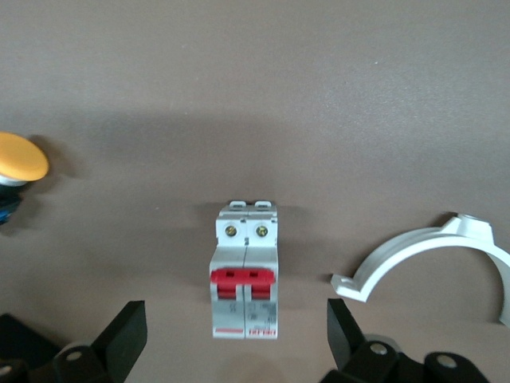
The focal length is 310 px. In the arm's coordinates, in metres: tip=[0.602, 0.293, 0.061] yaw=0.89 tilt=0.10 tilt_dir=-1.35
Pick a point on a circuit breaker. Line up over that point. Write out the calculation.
Circuit breaker: pixel (244, 272)
Going straight down, the gripper lands at: (236, 305)
Offset right in the image ≈ 0.005 m
Offset up in the image ≈ 0.022 m
Image right, in the arm's axes = (cos(yaw), sin(yaw)) = (cos(0.89), sin(0.89)) = (0.629, 0.777)
Image up, in the arm's axes = (-sin(yaw), cos(yaw)) = (-0.777, 0.629)
Move = offset right · image right + offset up · image up = 0.005 · (0.629, 0.777) + 0.022 · (-0.777, 0.629) = (-0.014, 0.018) m
Goal = tip + move = (0.602, 0.293) + (-0.014, 0.018) = (0.588, 0.311) m
Distance to move = √((-0.014)² + 0.018²) = 0.023 m
Lined up before moving (within 0.02 m)? 0.023 ≥ 0.02, so no
